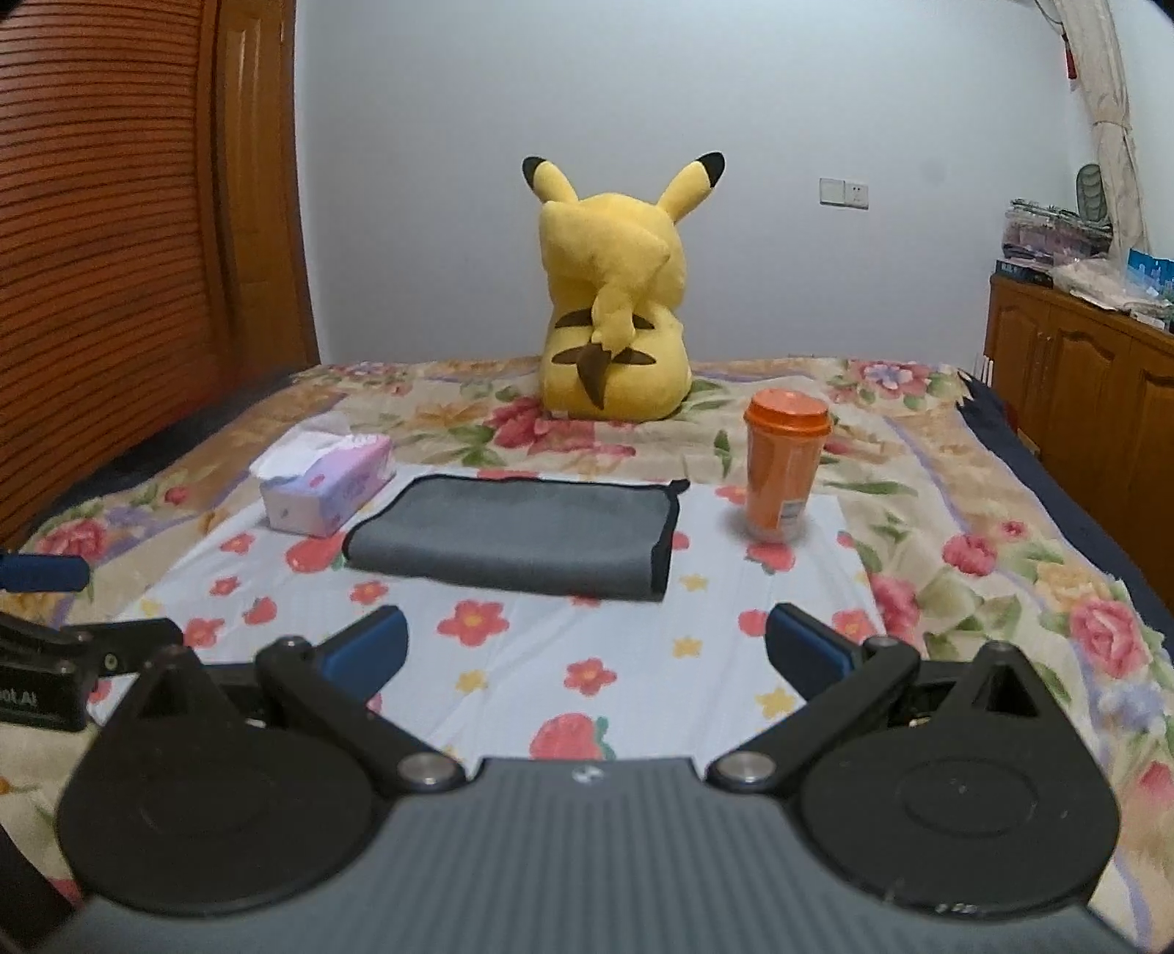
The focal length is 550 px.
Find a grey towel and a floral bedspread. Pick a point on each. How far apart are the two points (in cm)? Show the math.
Grey towel: at (523, 534), depth ≈ 50.5 cm
Floral bedspread: at (963, 558), depth ≈ 48.4 cm
Difference in the image plane ≈ 46.8 cm
Depth difference = 50.5 − 48.4 = 2.1 cm
Total distance = √(difference in the image plane² + depth difference²) = √(46.8² + 2.1²) = 46.8 cm
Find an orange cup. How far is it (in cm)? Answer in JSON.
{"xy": [789, 425], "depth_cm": 44.7}
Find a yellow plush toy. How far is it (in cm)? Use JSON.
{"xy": [613, 256], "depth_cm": 71.5}
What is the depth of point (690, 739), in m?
0.31
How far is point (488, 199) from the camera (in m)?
1.65
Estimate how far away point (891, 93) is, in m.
1.24
